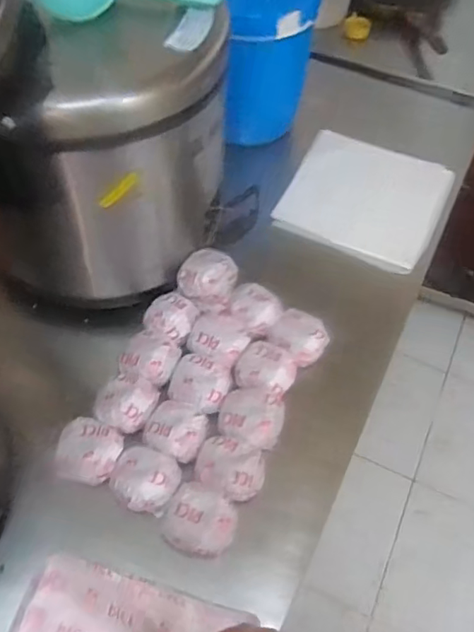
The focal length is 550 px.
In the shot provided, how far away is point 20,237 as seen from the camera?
0.787 meters

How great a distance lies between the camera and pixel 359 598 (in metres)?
1.368

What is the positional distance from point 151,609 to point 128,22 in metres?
0.653

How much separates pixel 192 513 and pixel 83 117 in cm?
44.4

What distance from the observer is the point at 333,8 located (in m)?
1.350

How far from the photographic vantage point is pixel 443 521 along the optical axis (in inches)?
62.83

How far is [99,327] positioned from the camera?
84.4 centimetres

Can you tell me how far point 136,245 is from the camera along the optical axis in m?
0.797

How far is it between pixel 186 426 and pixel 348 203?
0.527 meters

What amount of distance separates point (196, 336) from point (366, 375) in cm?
29.7

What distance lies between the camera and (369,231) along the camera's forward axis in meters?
0.947

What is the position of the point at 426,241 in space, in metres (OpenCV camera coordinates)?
(0.318, -0.123, 0.940)

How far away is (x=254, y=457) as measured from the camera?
66.0 centimetres

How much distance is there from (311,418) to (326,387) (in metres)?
0.055

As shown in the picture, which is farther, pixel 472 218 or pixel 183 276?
pixel 472 218

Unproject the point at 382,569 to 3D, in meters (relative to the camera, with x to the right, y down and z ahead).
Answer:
(0.388, 0.676, 1.423)

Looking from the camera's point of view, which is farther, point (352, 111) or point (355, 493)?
point (355, 493)

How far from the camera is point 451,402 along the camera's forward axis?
5.607 feet

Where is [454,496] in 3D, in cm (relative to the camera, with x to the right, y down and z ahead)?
(65.6, 54.6, 162.9)

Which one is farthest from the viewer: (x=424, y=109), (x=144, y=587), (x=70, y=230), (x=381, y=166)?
(x=424, y=109)

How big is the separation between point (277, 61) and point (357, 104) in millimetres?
340

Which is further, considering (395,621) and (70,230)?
(395,621)

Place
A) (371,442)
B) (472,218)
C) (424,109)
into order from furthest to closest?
(472,218) → (371,442) → (424,109)
